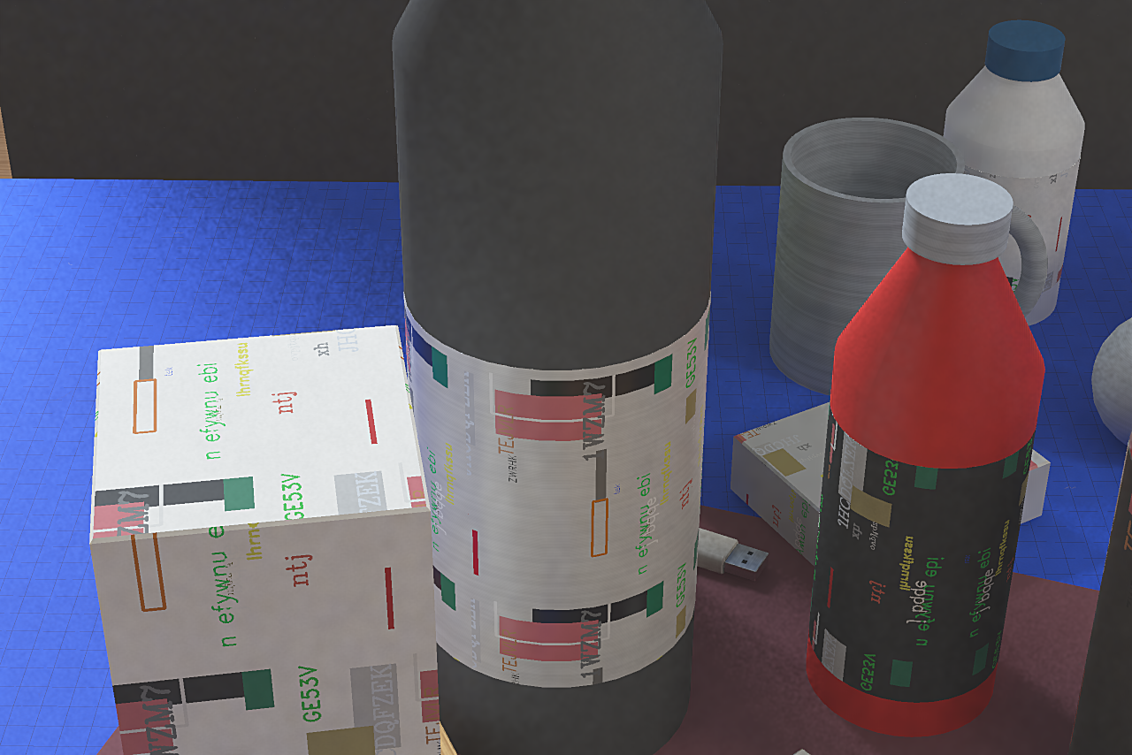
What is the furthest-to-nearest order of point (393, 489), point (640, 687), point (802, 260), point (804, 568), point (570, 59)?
point (802, 260) → point (804, 568) → point (640, 687) → point (570, 59) → point (393, 489)

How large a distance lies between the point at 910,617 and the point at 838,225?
0.198 metres

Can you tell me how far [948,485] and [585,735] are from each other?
13.5 cm

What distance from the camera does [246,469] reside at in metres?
0.452

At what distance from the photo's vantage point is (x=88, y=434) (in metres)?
0.797

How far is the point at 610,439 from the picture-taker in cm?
57.0

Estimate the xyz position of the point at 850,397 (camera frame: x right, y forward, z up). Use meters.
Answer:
(0.084, 0.605, -0.006)

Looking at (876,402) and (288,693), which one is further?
(876,402)

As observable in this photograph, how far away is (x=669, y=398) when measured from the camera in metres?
0.575

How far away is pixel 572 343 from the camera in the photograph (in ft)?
1.801

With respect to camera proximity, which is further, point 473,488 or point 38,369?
point 38,369

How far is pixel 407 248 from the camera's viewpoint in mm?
567

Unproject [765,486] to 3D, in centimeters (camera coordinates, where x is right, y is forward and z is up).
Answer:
(7.2, 74.2, -3.9)

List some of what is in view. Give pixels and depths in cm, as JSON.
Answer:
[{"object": "bottle", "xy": [925, 473], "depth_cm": 60.0}]

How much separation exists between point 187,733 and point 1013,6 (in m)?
0.747

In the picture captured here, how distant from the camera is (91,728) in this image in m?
0.663

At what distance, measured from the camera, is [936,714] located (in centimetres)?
65.4

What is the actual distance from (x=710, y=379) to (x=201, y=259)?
0.783ft
